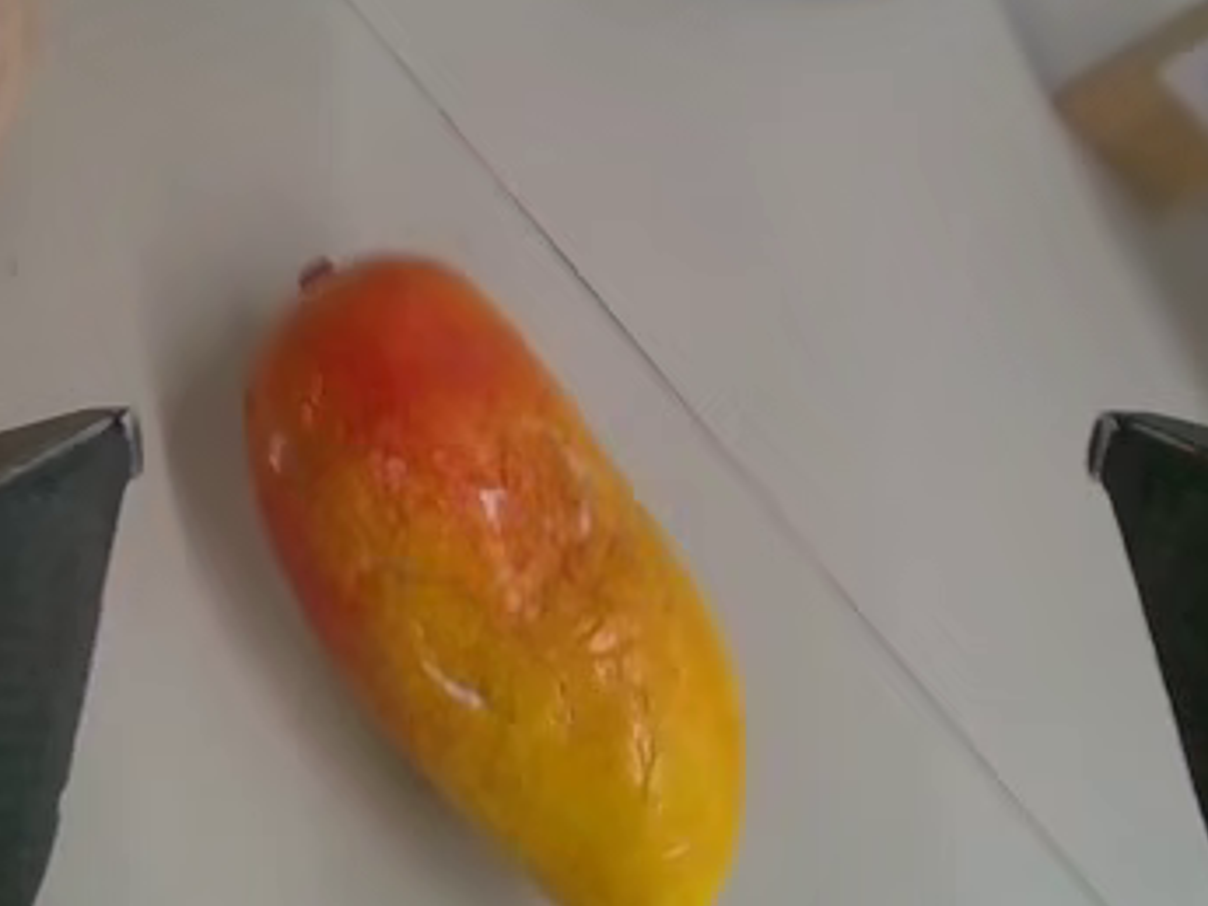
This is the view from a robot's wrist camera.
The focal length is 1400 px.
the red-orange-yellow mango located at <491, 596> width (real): 0.054 meters
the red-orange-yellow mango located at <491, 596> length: 0.113 meters
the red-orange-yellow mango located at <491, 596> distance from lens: 0.204 meters
